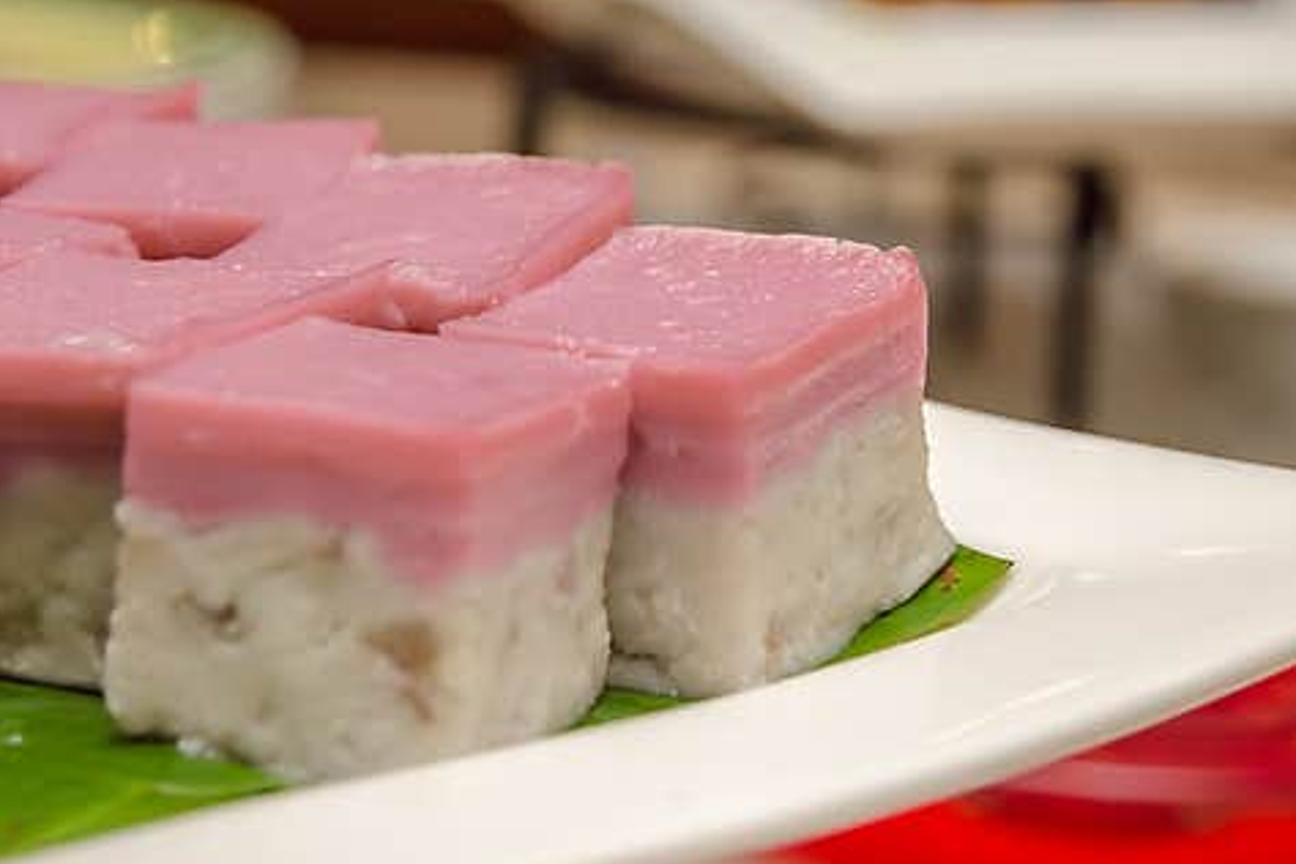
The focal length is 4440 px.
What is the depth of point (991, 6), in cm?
118.1
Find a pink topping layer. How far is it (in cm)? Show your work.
Pixel: (386, 441)
Opposite edges: (129, 430), (622, 457)
Span in pixels = sqrt((622 - 129)^2 + (457 - 430)^2) = 494 px
True span ≈ 5.0 cm
Distance = focal length * true span / span in pixels = 4440 * 5.0 / 494 = 44.9 cm
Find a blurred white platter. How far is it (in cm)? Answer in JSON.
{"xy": [991, 50], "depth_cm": 111.3}
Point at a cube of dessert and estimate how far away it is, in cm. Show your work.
Pixel: (365, 550)
Opposite edges: (118, 611), (611, 485)
Span in pixels = sqrt((611 - 118)^2 + (611 - 485)^2) = 509 px
True span ≈ 5.2 cm
Distance = focal length * true span / span in pixels = 4440 * 5.2 / 509 = 45.4 cm
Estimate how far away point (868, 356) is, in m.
0.486
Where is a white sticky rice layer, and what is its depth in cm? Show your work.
Pixel: (348, 646)
Opposite edges: (113, 635), (605, 652)
Span in pixels = sqrt((605 - 113)^2 + (652 - 635)^2) = 492 px
True span ≈ 5.0 cm
Distance = focal length * true span / span in pixels = 4440 * 5.0 / 492 = 45.1 cm
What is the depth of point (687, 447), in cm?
46.6
